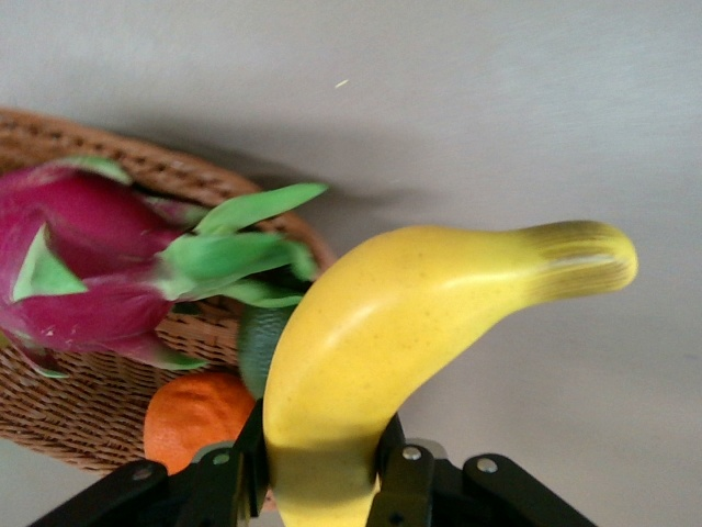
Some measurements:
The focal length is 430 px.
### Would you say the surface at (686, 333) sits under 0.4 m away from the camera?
Yep.

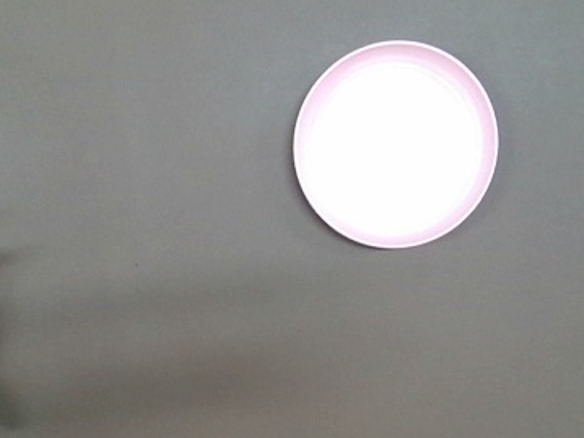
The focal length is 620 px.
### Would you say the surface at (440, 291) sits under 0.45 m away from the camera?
Nope.

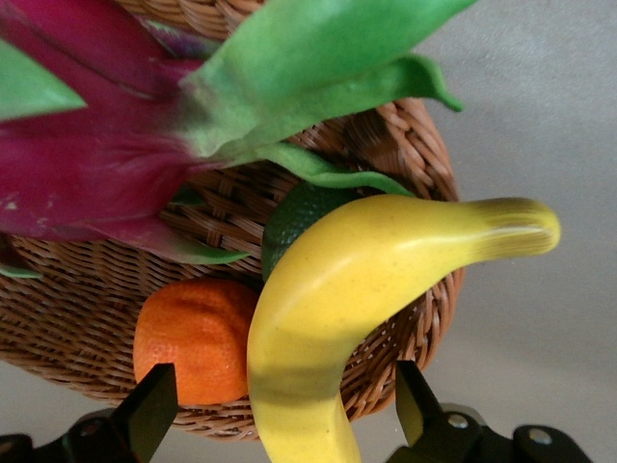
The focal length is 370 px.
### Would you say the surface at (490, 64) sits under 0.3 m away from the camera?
Yep.

